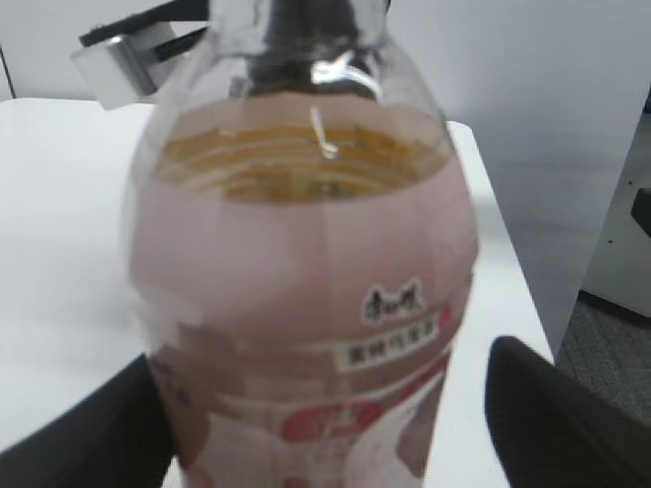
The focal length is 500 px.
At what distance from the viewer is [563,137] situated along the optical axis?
1.656 feet

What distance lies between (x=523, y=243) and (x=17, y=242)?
0.499m

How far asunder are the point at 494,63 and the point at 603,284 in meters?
0.671

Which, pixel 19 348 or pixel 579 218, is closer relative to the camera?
pixel 19 348

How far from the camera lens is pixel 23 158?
405 mm

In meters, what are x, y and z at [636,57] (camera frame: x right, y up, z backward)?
(0.276, 0.155, -0.451)

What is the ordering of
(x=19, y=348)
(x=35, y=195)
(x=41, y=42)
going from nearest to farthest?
(x=19, y=348)
(x=35, y=195)
(x=41, y=42)

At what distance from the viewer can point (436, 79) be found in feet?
1.634

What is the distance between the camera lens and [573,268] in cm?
58.9

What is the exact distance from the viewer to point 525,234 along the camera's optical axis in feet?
1.887

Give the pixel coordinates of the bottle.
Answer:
[305,305]

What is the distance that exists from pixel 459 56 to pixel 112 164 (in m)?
0.331

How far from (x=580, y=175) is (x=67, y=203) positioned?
478 millimetres

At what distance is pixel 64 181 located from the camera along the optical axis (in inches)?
15.16

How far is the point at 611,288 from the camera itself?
0.967m

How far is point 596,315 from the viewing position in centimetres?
100.1

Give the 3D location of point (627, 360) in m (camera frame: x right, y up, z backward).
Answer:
(0.535, -0.234, -0.903)

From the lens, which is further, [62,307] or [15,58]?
[15,58]
